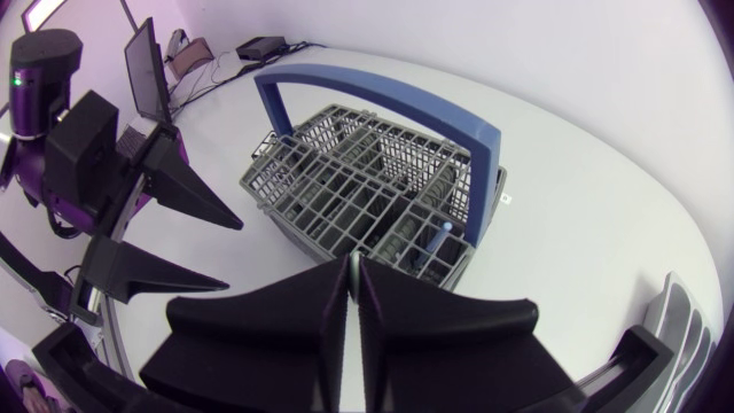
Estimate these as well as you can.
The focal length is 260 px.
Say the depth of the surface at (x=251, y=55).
About 84.0 cm.
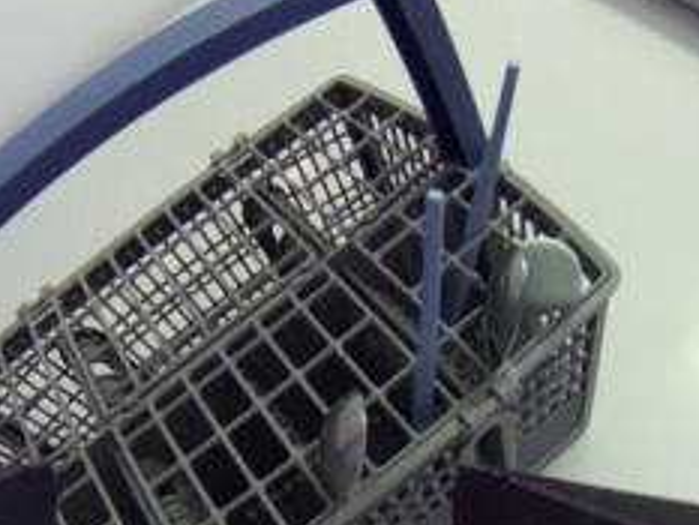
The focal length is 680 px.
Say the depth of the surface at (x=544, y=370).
About 20.8 cm.
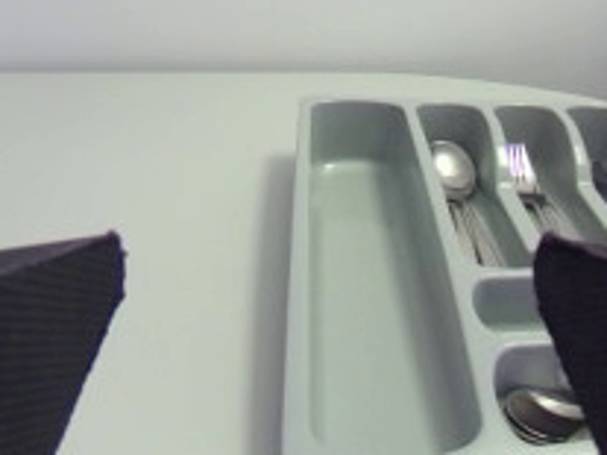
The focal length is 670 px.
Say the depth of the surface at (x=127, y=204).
About 49.6 cm.
